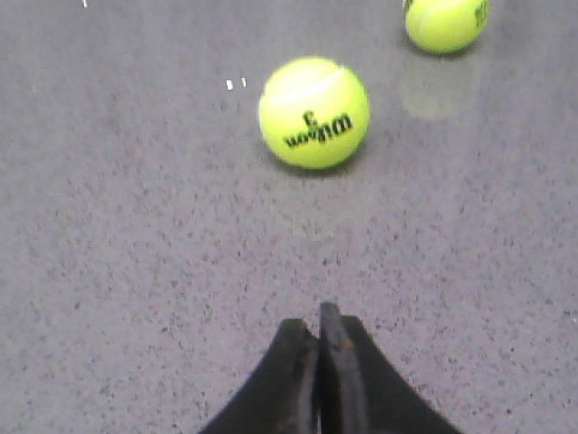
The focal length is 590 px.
The distance between the lens and the ball at 313,102 is 13 inches.
The physical width of the ball at 313,102 comes out to 3 inches.
